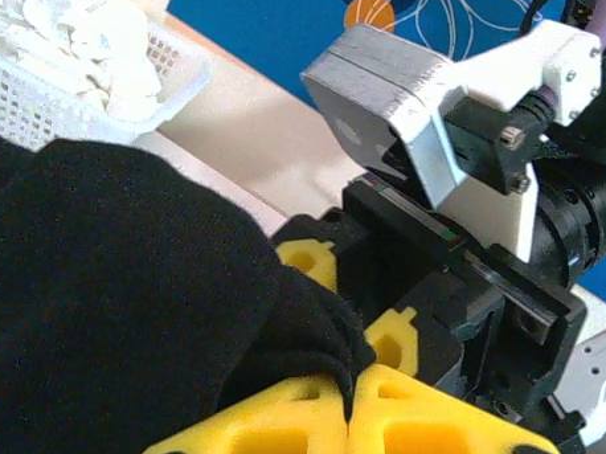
How far back from the lens is the spot at pixel (39,441)? A rough figure will do.
About 8 cm
How far back from the lens is the spot at pixel (253,368)? A rough figure will do.
About 8 cm
How far back from the lens is the spot at pixel (416,442)? A rough figure will do.
About 7 cm
